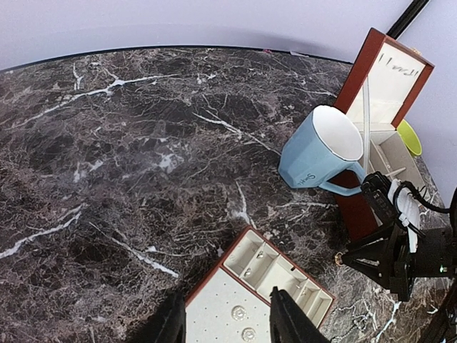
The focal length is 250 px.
**Question:** Which side of the blue mug is its near side to the gripper, left or right, as the camera sees it?
**Answer:** left

**Question:** Would it be wrong to say the part of the box at [397, 71] is in the left half of the picture?
**Answer:** yes

